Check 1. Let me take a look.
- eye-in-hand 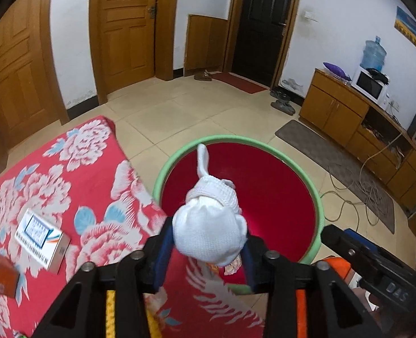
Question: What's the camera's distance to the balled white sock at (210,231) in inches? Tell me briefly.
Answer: Roughly 3.2 inches.

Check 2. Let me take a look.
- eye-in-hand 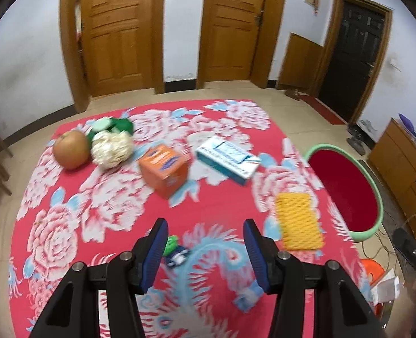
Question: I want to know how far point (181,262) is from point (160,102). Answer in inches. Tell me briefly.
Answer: Approximately 14.4 inches.

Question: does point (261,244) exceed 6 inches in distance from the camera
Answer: No

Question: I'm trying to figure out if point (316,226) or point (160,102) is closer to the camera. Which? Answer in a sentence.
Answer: Point (316,226) is closer to the camera.

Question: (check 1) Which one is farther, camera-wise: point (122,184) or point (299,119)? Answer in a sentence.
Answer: Point (299,119) sits farther back.

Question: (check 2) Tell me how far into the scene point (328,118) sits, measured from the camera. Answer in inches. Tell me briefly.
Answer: Estimated at 71.4 inches.

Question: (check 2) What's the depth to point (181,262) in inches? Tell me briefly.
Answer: Estimated at 6.3 inches.

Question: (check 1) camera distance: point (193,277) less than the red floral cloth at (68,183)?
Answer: Yes

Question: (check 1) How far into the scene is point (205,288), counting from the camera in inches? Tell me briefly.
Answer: Maybe 5.2 inches.

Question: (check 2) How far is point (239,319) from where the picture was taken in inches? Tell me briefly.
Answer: Estimated at 4.9 inches.

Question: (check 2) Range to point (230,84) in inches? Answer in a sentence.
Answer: It's 79.2 inches away.

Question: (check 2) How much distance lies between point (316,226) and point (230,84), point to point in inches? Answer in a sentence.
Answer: My estimate is 84.8 inches.

